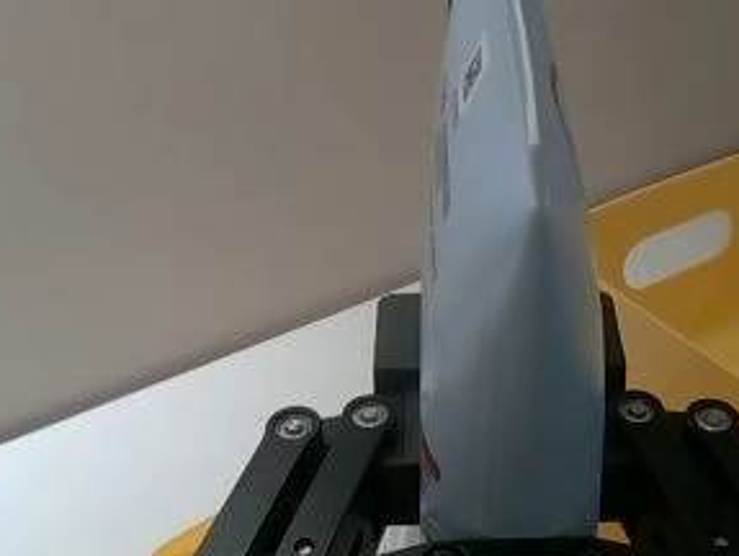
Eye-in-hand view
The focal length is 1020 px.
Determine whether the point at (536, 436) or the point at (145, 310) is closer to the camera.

the point at (536, 436)

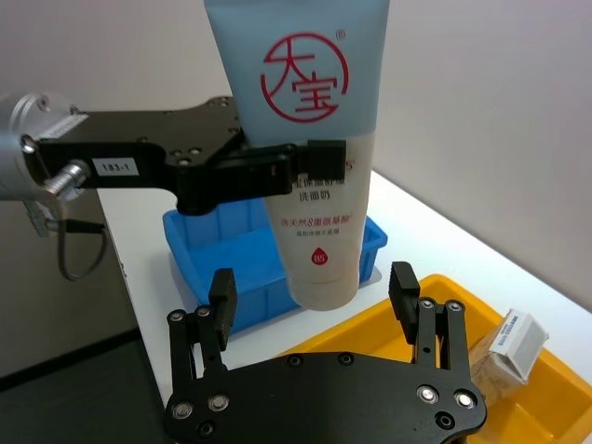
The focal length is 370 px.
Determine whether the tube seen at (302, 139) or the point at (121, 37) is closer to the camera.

the tube seen at (302, 139)

